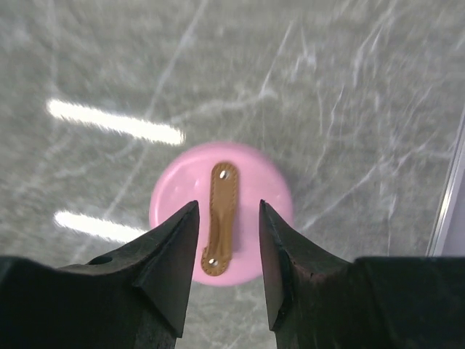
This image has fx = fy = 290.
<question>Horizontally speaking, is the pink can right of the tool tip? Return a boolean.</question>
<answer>true</answer>
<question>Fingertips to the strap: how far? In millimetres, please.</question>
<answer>I estimate 53 millimetres.</answer>
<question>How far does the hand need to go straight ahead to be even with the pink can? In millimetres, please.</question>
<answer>Close to 39 millimetres.</answer>
